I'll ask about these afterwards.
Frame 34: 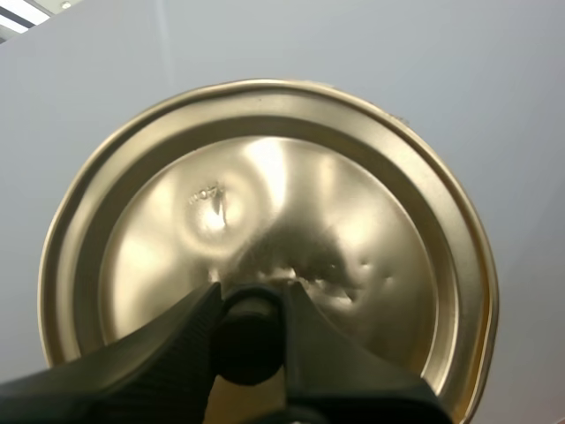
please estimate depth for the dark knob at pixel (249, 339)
11.0 cm
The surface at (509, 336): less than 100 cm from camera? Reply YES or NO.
YES
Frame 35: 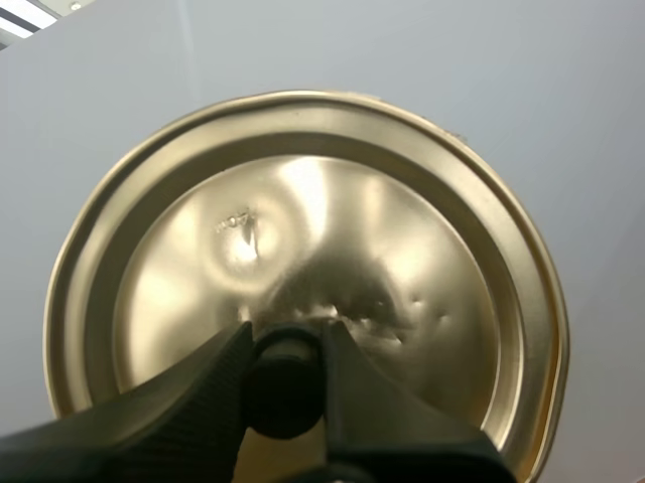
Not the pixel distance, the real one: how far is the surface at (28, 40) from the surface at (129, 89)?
13.3 cm
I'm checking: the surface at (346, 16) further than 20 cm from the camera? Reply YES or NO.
YES
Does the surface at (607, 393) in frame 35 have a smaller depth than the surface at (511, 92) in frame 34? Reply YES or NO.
NO
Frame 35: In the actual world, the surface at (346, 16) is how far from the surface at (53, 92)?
34.7 cm
